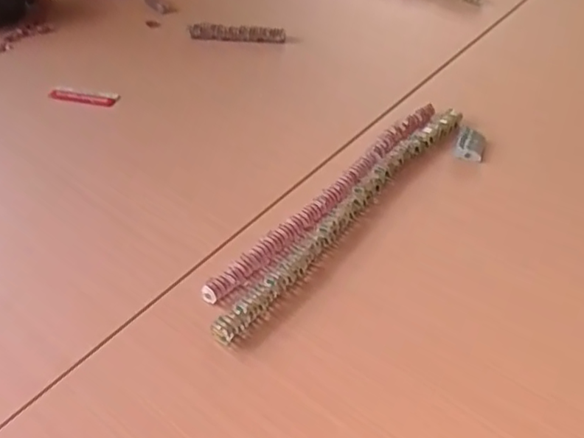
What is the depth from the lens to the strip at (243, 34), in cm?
65.0
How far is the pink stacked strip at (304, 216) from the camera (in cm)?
44.6
